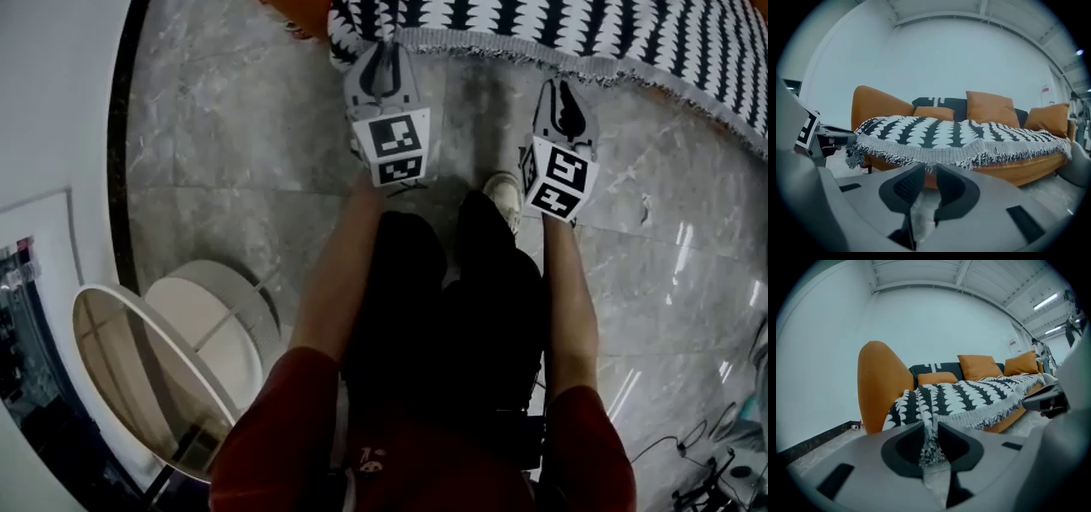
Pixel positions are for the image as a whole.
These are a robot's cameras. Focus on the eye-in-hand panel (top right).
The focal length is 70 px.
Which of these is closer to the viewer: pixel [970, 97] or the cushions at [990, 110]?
The cushions at [990, 110], it seems.
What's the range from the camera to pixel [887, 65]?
The camera is 81.1 cm from pixel [887, 65].
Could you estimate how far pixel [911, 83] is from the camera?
Around 86.8 cm.
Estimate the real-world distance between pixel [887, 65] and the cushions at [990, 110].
That's roughly 139.9 cm.
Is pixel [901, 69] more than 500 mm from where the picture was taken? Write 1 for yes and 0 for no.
1
